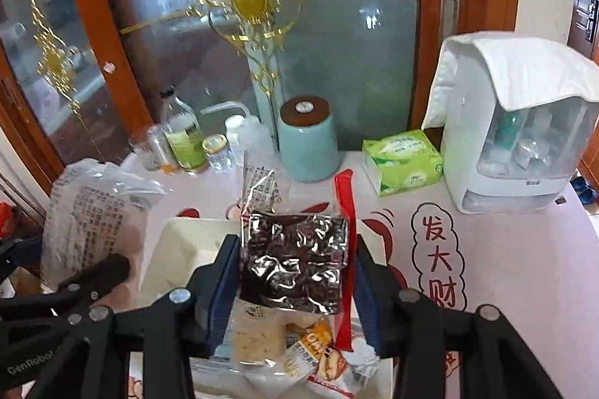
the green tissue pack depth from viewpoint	457 mm
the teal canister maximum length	162 mm
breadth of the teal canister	104 mm
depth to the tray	382 mm
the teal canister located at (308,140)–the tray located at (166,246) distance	285 mm
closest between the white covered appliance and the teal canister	the white covered appliance
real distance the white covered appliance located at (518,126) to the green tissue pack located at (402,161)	208 mm
